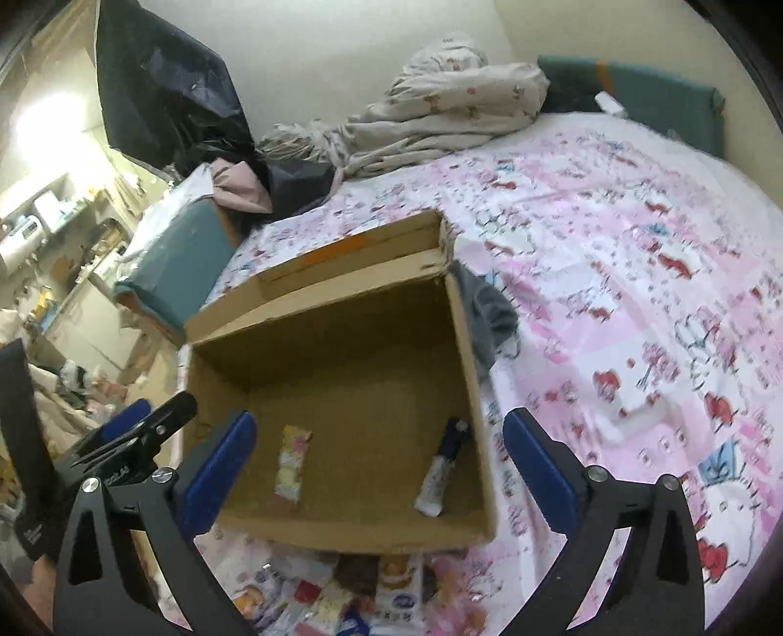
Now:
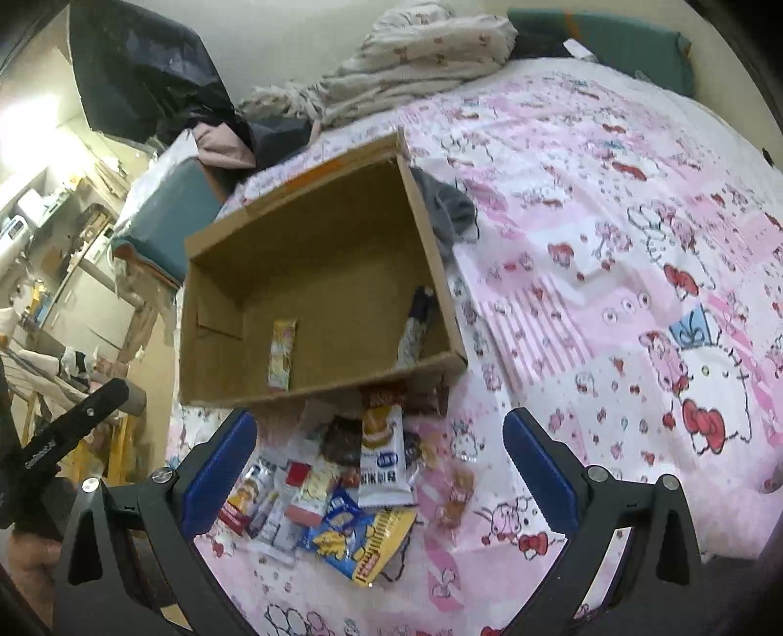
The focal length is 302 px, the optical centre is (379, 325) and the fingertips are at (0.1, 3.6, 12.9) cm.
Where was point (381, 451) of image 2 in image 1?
[399, 593]
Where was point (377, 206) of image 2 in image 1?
[412, 320]
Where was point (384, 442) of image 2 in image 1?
[402, 585]
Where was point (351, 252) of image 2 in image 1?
[376, 362]
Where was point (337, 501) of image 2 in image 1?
[349, 623]
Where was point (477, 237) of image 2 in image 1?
[516, 352]
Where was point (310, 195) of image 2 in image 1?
[336, 301]
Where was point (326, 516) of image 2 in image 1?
[337, 634]
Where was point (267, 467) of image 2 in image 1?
[274, 578]
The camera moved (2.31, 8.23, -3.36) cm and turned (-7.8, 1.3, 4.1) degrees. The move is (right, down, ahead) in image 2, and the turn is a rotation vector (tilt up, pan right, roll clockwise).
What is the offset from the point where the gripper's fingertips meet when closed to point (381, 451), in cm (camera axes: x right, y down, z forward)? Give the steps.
Match in image 1: (399, 593)
Lens distortion: too large to triangulate
Estimated depth ≈ 22.5 cm
Right of the camera ≈ 0.2 cm
Down from the camera ≈ 10.0 cm
Offset = (right, down, depth) - fingertips = (0.2, 10.0, 22.5) - (0.1, 3.6, 12.9) = (0.1, 6.4, 9.6) cm
Between the fingers? no
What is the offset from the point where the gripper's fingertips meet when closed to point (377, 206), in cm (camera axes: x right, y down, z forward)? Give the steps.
Match in image 1: (412, 320)
Lens distortion: too large to triangulate
Estimated depth ≈ 29.7 cm
Right of the camera ≈ -0.2 cm
Down from the camera ≈ -12.4 cm
Offset = (right, down, depth) - fingertips = (-0.2, -12.4, 29.7) - (0.1, 3.6, 12.9) = (-0.3, -16.0, 16.8) cm
Between the fingers? no
